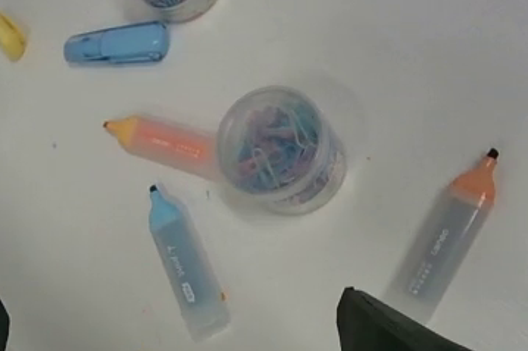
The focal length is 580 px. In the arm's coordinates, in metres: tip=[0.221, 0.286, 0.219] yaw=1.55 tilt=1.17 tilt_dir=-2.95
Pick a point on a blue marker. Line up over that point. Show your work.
Blue marker: at (199, 297)
Spot straight below the gripper: (347, 342)
Gap right in the picture ≈ -0.084 m
Gap up in the picture ≈ 0.030 m
Picture right, in the arm's axes = (cos(yaw), sin(yaw)) = (cos(1.55), sin(1.55)) = (0.021, 1.000)
Picture up, in the arm's axes = (-sin(yaw), cos(yaw)) = (-1.000, 0.021)
Move = gap right * picture right + gap up * picture up = -0.084 * (0.021, 1.000) + 0.030 * (-1.000, 0.021) = (-0.032, -0.083) m
Target = tip + move = (0.221, 0.286) + (-0.032, -0.083) = (0.189, 0.203) m
Distance to move = sqrt((-0.032)^2 + (-0.083)^2) = 0.089 m
Lined up to begin with (within 0.02 m)? 0.089 >= 0.02, so no
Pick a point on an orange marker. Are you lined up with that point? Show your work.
Orange marker: at (183, 147)
Spot straight below the gripper: (347, 342)
Gap right in the picture ≈ -0.091 m
Gap up in the picture ≈ 0.125 m
Picture right, in the arm's axes = (cos(yaw), sin(yaw)) = (cos(1.55), sin(1.55)) = (0.021, 1.000)
Picture up, in the arm's axes = (-sin(yaw), cos(yaw)) = (-1.000, 0.021)
Move = gap right * picture right + gap up * picture up = -0.091 * (0.021, 1.000) + 0.125 * (-1.000, 0.021) = (-0.127, -0.088) m
Target = tip + move = (0.221, 0.286) + (-0.127, -0.088) = (0.094, 0.198) m
Distance to move = sqrt((-0.127)^2 + (-0.088)^2) = 0.155 m
Lined up (within 0.02 m)? 0.155 >= 0.02, so no
